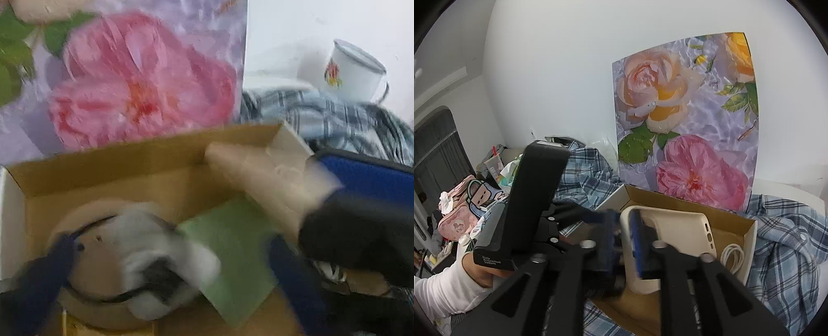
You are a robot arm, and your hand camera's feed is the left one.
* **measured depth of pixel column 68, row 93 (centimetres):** 18.2
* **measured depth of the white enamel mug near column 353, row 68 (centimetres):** 32.8
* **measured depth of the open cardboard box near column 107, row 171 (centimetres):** 17.8
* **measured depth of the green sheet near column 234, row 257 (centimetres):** 14.9
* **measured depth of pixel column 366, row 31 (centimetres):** 45.1
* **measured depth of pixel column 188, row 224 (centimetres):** 15.3
